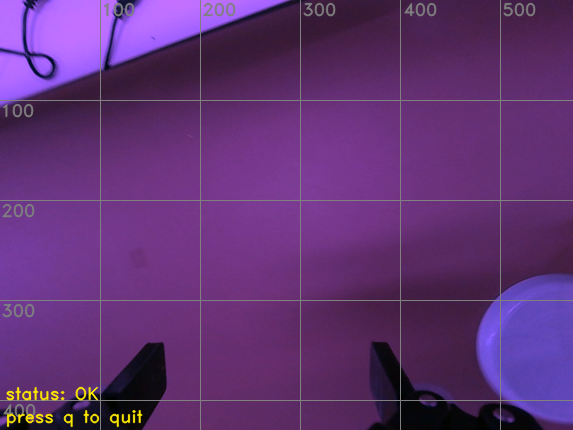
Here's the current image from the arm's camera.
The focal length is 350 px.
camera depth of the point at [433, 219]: 440 mm
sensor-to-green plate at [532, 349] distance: 412 mm
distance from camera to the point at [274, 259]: 480 mm
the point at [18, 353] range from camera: 564 mm
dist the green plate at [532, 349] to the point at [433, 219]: 192 mm
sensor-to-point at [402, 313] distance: 452 mm
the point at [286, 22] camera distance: 463 mm
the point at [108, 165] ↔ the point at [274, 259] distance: 289 mm
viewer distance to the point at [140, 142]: 509 mm
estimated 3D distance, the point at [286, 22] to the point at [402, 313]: 416 mm
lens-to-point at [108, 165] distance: 520 mm
